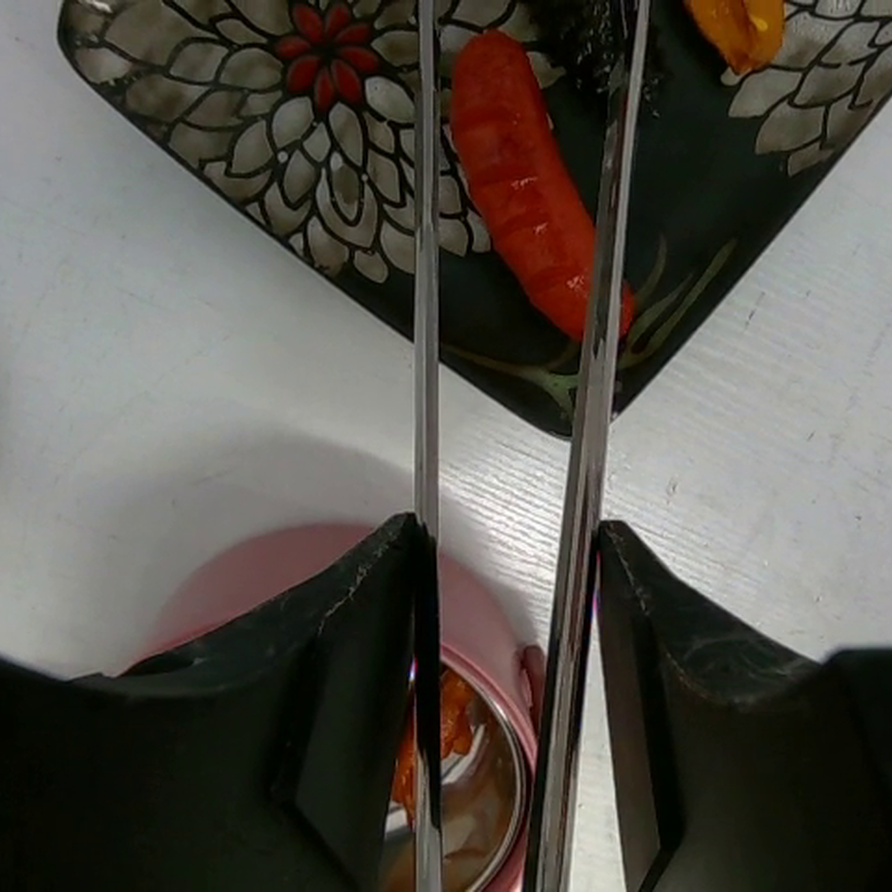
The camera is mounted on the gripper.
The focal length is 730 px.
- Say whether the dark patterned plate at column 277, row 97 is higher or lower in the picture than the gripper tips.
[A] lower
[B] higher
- [B]
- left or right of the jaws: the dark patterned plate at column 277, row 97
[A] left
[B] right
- [A]
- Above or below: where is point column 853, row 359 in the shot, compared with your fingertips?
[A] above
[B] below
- [A]
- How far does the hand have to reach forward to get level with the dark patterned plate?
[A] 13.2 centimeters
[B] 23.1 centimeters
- [A]
